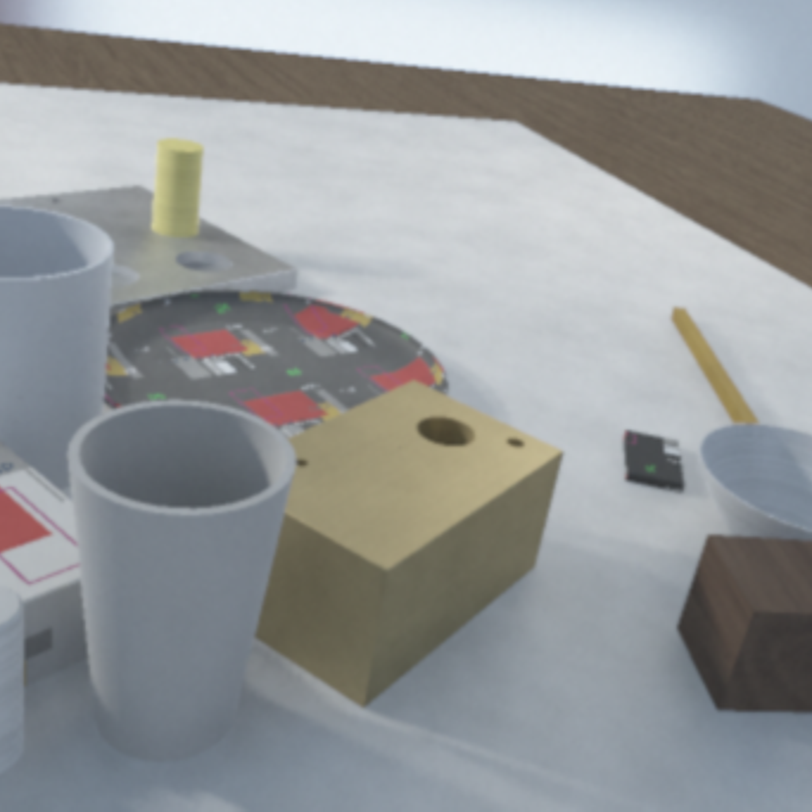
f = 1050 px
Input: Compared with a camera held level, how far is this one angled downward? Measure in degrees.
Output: ~27°.
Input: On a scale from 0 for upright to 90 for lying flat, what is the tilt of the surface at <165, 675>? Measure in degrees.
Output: ~6°.
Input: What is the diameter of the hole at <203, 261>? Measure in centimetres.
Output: ~4 centimeters.
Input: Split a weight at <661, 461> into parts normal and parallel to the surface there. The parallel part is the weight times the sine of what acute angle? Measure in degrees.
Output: ~0°.
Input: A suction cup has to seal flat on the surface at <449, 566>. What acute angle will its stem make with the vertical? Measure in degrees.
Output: ~90°.
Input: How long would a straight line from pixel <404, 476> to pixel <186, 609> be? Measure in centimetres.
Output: ~12 centimeters.
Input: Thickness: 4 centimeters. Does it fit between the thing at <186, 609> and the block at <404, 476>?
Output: No.
